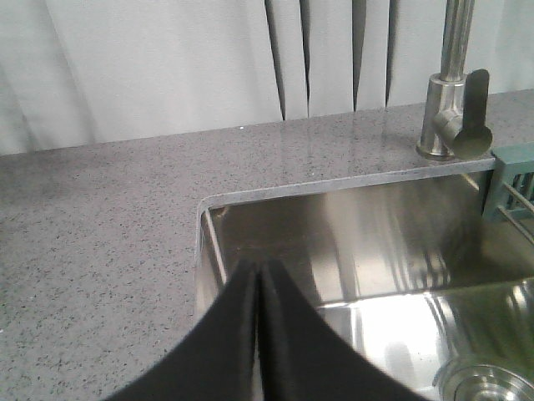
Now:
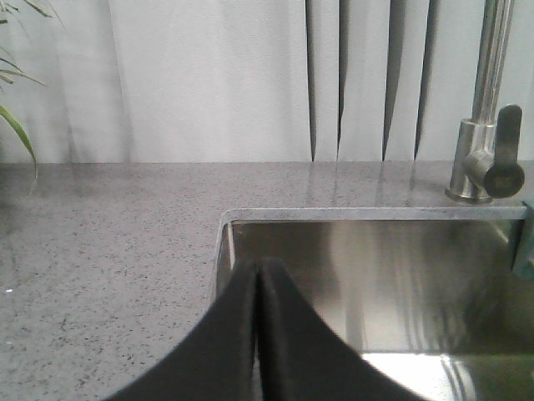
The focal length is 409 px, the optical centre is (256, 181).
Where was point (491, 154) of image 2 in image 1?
[459, 115]
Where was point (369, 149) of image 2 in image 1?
[339, 100]
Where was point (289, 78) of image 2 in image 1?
[250, 37]
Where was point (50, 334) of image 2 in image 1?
[48, 378]
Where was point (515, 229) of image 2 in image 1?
[485, 178]
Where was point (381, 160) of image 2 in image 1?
[353, 111]
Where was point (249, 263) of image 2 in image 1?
on the gripper
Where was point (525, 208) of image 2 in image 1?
[493, 159]
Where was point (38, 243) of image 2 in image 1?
[18, 266]
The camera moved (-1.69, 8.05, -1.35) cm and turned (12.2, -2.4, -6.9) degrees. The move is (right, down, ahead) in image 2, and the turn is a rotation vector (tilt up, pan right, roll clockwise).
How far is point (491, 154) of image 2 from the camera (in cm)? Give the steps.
Match in image 1: (459, 115)
Lens distortion: small
Without the rotation = (459, 115) rotated by (-12.2, 2.4, 6.9) degrees = (481, 228)
Parallax in y = 228 - 154 = 74 px
Pixels from centre = 228 - 181 = 47 px
Depth = (focal length * move down - pixels from centre * move ahead) / parallax = (409 * 8.05 - 47 * (-1.35)) / 74 = (3292.45 - (-63.45)) / 74 = 3355.9 / 74 = 45.4 cm
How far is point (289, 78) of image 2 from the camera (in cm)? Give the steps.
Match in image 1: (250, 37)
Lens distortion: small
Without the rotation = (250, 37) rotated by (-12.2, 2.4, 6.9) degrees = (278, 130)
Parallax in y = 130 - 78 = 52 px
Pixels from centre = 130 - 181 = -51 px
Depth = (focal length * move down - pixels from centre * move ahead) / parallax = (409 * 8.05 - (-51) * (-1.35)) / 52 = (3292.45 - 68.85) / 52 = 3223.6 / 52 = 62.0 cm
